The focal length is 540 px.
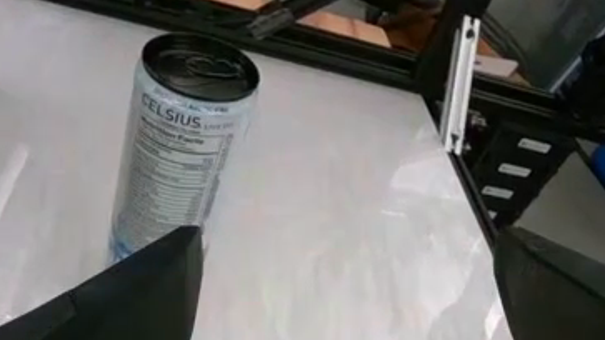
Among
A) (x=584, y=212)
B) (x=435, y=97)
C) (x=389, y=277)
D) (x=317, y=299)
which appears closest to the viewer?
(x=317, y=299)

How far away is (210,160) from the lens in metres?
0.243

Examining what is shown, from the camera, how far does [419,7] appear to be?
785 millimetres

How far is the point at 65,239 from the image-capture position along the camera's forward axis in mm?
333

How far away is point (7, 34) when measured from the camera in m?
0.469

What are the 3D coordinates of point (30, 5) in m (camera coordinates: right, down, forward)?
(-0.265, -0.160, 0.515)

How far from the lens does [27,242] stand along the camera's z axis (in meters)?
0.323

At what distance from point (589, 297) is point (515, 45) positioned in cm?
114.9

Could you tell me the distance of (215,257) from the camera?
14.21 inches

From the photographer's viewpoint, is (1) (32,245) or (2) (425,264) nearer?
(1) (32,245)

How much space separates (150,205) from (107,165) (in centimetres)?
15.2

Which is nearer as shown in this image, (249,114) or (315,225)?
(249,114)

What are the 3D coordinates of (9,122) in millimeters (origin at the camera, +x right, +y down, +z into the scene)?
(-216, -35, 391)

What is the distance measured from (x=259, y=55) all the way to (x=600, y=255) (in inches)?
70.40

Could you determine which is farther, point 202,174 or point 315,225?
point 315,225

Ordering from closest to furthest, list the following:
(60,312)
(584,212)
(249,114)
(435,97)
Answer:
(60,312) < (249,114) < (435,97) < (584,212)

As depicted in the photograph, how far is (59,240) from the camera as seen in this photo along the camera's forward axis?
331 mm

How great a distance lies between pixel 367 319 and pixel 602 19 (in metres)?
0.816

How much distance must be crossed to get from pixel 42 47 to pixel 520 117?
0.545 meters

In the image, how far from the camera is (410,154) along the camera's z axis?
1.763 feet

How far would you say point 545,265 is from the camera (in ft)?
0.288

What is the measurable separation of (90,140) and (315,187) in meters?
0.180

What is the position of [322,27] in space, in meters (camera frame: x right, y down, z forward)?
(0.026, -0.183, 0.687)
